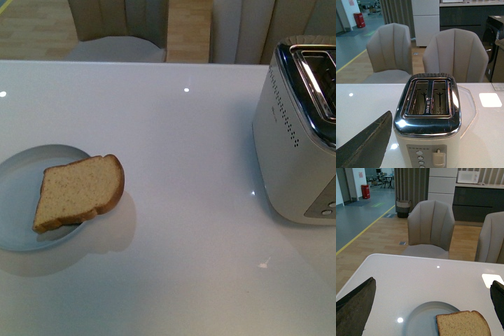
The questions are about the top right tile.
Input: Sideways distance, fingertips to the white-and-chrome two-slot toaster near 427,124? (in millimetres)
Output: left 30 mm
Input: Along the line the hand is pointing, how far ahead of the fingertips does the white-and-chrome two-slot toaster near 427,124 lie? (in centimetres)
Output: about 13.1 cm
